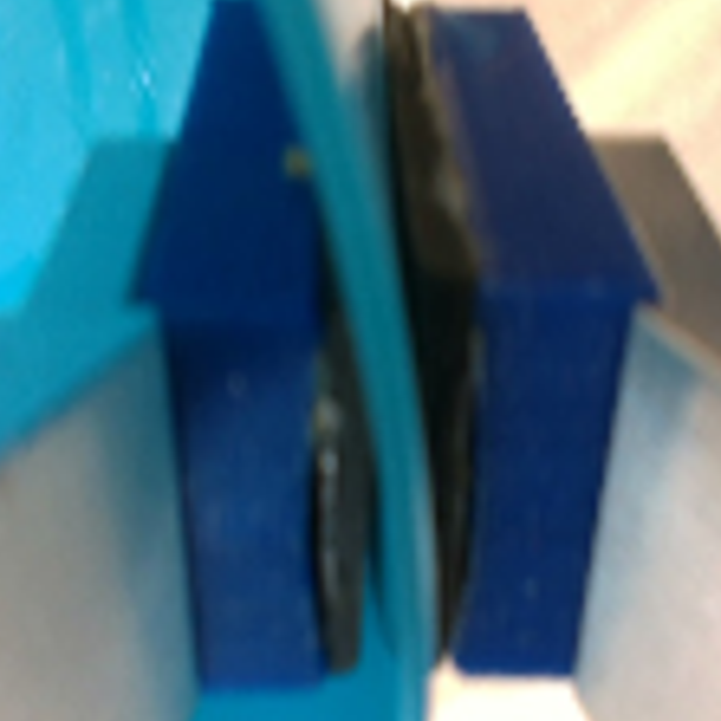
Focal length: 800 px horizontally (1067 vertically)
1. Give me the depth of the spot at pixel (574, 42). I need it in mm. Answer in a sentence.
That's 269 millimeters.
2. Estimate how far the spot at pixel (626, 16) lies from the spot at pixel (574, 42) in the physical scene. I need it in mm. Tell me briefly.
Around 17 millimeters.
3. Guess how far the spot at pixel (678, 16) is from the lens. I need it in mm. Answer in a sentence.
It's roughly 270 millimeters from the lens.
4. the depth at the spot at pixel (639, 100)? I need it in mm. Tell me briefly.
Roughly 282 millimeters.
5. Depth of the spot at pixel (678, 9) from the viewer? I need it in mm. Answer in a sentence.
The depth is 269 millimeters.
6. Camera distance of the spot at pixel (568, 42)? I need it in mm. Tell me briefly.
Depth: 269 millimeters.
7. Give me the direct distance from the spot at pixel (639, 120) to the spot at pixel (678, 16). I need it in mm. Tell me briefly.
Best guess: 28 millimeters.
